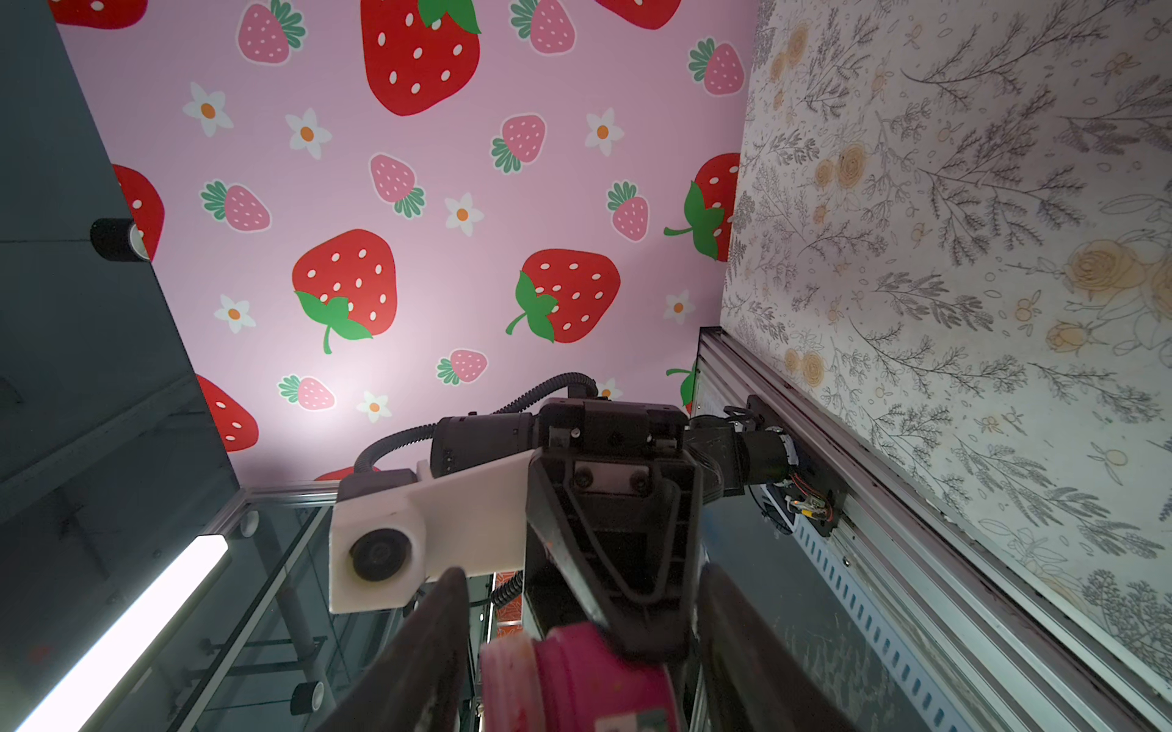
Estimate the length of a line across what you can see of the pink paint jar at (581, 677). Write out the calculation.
Actual size ≈ 3.9 cm
Edges: (483, 677), (668, 677)
Size in pixels = 668 - 483 = 185 px
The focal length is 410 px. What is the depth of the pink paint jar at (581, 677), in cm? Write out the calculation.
Distance = focal length × actual size / size in pixels = 410 × 3.9 / 185 = 8.6 cm
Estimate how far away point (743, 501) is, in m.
0.650
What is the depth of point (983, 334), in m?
0.293
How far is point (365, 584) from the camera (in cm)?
14.7
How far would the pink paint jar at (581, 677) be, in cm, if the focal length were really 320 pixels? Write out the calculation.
Distance = focal length × actual size / size in pixels = 320 × 3.9 / 185 = 6.7 cm
